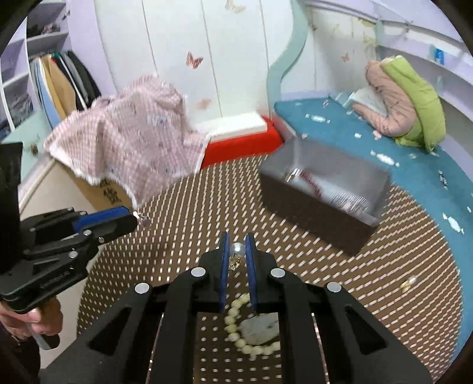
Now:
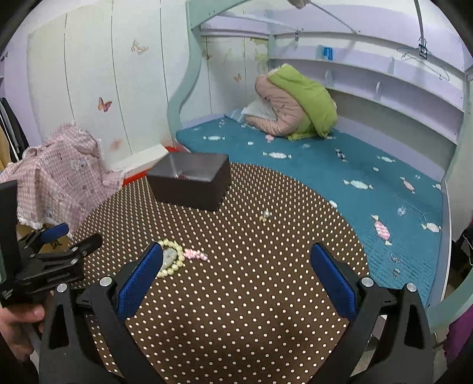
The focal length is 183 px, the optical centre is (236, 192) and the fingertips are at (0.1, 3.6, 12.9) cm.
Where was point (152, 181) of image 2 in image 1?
[263, 182]
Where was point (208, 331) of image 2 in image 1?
out of view
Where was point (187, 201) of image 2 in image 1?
[317, 229]
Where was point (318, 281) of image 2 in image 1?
out of view
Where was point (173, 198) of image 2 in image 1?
[293, 215]
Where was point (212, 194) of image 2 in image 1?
[363, 238]
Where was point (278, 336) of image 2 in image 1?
out of view
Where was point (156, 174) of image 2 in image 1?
[275, 176]
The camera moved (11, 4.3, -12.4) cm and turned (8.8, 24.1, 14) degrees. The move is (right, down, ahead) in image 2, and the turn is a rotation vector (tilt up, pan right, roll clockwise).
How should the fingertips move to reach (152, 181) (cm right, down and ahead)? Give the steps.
Match in image 1: (263, 182)
Lens distortion: too large to triangulate
Estimated depth ≈ 32.4 cm
Right of the camera ≈ -16.1 cm
Down from the camera ≈ -2.1 cm
Offset = (right, down, depth) − fingertips = (-16.1, -2.1, 32.4) − (0.1, 3.6, 12.9) = (-16.2, -5.7, 19.5) cm
Between the fingers? no
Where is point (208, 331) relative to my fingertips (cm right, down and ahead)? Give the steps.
Match in image 1: out of view, so can't triangulate
Estimated depth ≈ 16.6 cm
Right of the camera ≈ -3.2 cm
Down from the camera ≈ 16.3 cm
Offset = (right, down, depth) − fingertips = (-3.2, 16.3, 16.6) − (0.1, 3.6, 12.9) = (-3.3, 12.7, 3.7) cm
Between the fingers? no
